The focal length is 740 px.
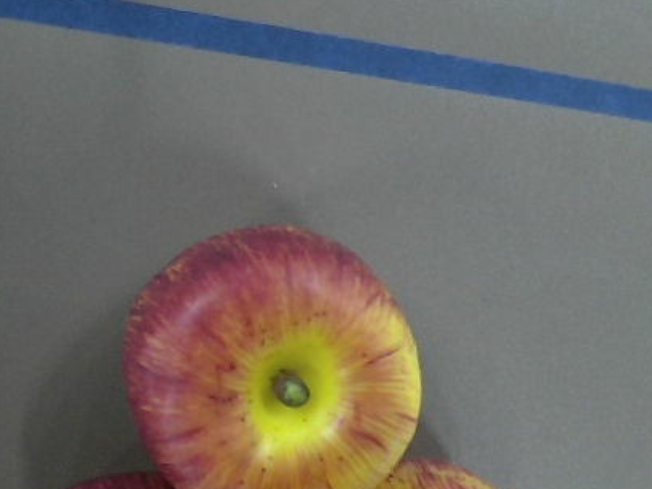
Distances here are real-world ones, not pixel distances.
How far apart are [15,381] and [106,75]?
88mm

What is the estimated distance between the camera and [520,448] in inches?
9.11

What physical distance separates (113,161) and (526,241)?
12.4 centimetres

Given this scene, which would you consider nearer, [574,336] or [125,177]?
[125,177]

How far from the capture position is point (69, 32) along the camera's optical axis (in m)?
0.200

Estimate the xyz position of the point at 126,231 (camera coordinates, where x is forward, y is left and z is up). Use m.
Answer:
(0.204, 0.055, 0.004)

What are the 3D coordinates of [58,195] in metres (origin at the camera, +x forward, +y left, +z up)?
(0.200, 0.073, 0.014)

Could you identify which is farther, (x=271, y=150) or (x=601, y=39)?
(x=601, y=39)

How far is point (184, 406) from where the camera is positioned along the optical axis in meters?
0.151

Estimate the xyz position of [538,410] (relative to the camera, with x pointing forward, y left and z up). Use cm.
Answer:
(23.2, -6.6, -5.2)

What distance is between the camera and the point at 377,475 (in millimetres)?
165

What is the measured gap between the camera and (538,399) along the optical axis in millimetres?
232

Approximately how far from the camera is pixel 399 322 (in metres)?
0.169

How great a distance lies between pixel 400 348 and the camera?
0.166 meters

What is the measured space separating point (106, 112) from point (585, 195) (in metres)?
0.145

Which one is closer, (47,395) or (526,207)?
(47,395)

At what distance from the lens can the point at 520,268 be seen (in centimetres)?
22.9

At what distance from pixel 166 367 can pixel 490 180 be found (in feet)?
0.393

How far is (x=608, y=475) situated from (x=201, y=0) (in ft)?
0.626

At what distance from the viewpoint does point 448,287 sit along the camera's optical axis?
0.225 metres

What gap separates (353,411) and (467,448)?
0.081 m
